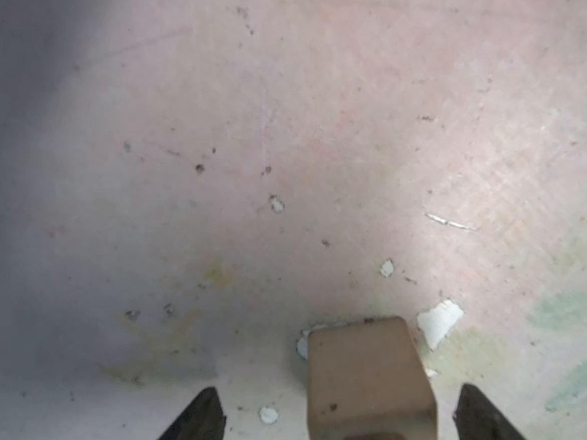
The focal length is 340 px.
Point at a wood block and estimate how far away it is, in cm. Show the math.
Location: (370, 394)
Edges: (308, 398), (434, 398)
Size in pixels = 434 − 308 = 126 px
Actual size ≈ 2.9 cm
Depth = focal length × actual size / size in pixels = 340 × 2.9 / 126 = 7.8 cm
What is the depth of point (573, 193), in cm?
8.9
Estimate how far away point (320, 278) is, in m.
0.092
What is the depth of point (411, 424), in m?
0.073
